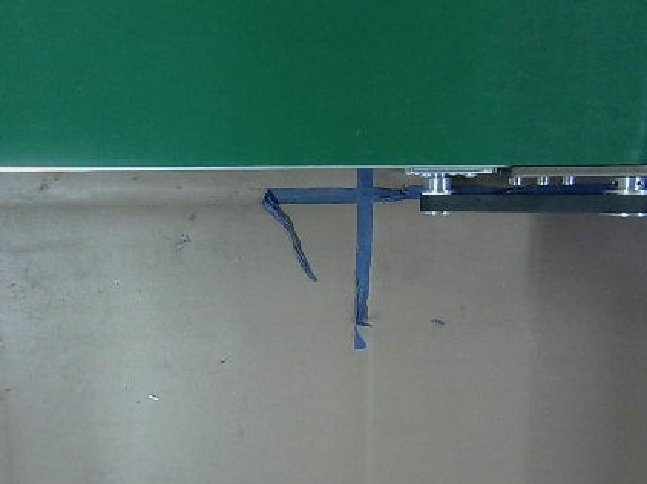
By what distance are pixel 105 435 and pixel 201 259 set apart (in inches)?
5.47

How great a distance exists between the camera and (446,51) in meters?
0.386

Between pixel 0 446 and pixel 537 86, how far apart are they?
0.408m

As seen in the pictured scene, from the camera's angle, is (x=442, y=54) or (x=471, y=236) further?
(x=471, y=236)

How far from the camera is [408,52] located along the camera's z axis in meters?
0.386

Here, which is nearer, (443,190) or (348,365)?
(443,190)

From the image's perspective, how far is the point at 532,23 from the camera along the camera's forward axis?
38.7 centimetres

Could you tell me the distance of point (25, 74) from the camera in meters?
0.379

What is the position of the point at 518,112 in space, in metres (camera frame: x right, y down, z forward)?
(0.103, -0.068, 0.390)

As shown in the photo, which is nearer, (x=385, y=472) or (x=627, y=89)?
(x=627, y=89)

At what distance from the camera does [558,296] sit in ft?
1.551

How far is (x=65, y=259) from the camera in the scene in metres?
0.459

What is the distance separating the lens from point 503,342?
474 millimetres

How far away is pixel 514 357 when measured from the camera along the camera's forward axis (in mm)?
476

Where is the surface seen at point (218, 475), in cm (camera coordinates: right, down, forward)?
(-7.2, 16.0, 47.6)

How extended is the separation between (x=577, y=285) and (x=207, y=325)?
0.796ft

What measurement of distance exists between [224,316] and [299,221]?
80 millimetres

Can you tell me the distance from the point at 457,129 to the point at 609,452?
255 millimetres

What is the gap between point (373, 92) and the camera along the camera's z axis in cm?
38.6

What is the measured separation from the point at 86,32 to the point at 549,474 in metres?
0.401

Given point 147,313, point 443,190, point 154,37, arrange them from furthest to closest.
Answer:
point 147,313
point 443,190
point 154,37

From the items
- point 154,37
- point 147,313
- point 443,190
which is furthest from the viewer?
point 147,313

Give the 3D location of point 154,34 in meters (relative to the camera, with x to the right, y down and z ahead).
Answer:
(-0.089, -0.109, 0.380)
